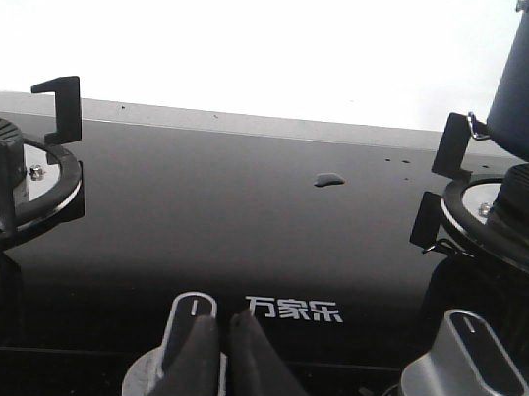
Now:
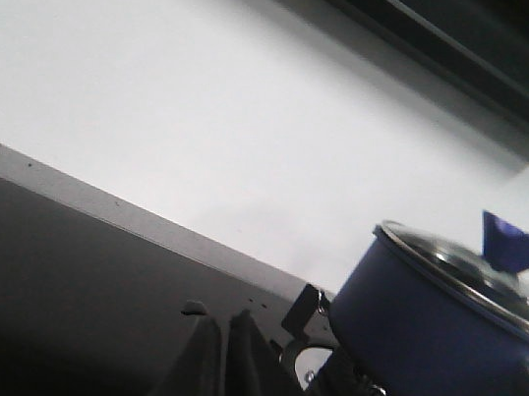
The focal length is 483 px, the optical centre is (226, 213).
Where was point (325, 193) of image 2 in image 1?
[440, 20]
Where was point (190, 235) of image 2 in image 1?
[300, 123]
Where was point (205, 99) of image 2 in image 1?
out of view
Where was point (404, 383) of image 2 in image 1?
out of view
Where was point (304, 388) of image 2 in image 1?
[483, 221]
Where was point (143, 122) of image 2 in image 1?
[212, 20]
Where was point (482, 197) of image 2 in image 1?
out of view
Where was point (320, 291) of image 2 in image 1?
[468, 115]
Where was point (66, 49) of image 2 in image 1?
out of view
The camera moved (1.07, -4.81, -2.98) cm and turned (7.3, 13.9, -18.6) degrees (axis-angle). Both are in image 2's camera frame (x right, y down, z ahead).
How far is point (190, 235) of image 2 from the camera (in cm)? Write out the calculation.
Match in image 1: (300, 123)
Lens distortion: small
With the camera's turn undone = (300, 123) rotated by (-7.3, -13.9, 18.6) degrees = (198, 194)
Parallax in y = 194 - 235 = -41 px
Pixels from centre = 194 - 213 = -19 px
Depth = (focal length * move down - pixels from centre * move ahead) / parallax = (483 * (-4.81) - (-19) * (-2.98)) / (-41) = (-2323.23 - 56.62) / (-41) = -2379.85 / (-41) = 58.0 cm
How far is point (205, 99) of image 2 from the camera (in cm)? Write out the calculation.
Match in image 1: out of view, so can't triangulate
Estimated depth: about 54.7 cm
